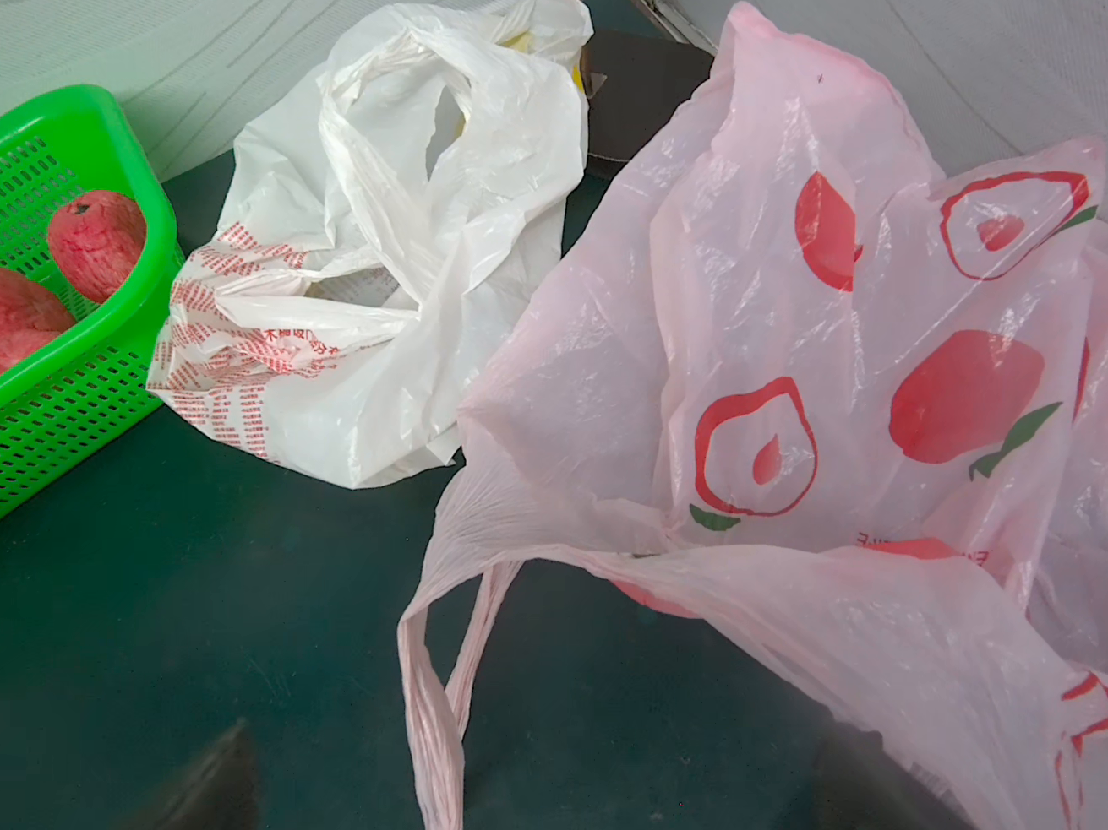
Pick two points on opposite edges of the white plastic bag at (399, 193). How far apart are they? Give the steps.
Actual size ≈ 25.6 cm
Edges: (283, 463), (477, 13)
Size in the image = sqrt((477 - 283)^2 + (463 - 13)^2) = 490 px
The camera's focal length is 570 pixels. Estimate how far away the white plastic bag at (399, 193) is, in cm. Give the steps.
Depth = focal length * actual size / size in the image = 570 * 25.6 / 490 = 29.8 cm
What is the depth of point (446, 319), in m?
0.292
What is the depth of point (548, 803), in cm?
25.5
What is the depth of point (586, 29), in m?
0.326
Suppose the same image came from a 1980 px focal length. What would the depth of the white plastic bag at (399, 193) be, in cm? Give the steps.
Depth = focal length * actual size / size in the image = 1980 * 25.6 / 490 = 103.4 cm
